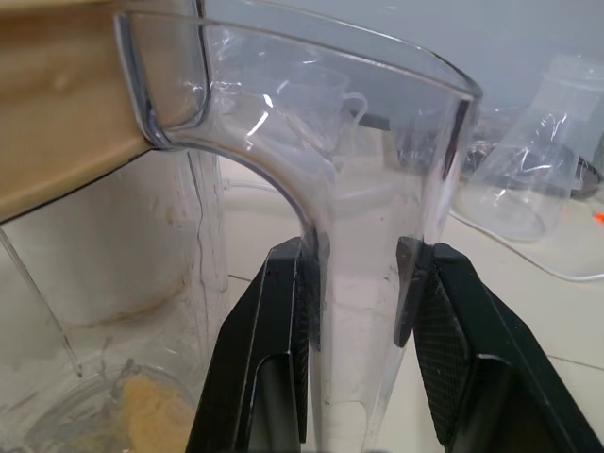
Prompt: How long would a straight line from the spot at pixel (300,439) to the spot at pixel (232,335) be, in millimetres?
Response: 28 millimetres

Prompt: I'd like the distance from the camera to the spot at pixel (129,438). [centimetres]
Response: 13.5 centimetres

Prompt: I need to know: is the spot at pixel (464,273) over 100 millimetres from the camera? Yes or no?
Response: no

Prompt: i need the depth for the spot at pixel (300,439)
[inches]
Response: 2.8 inches

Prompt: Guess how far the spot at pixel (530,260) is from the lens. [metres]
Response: 0.354 metres

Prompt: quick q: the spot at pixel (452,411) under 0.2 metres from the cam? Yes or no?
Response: yes

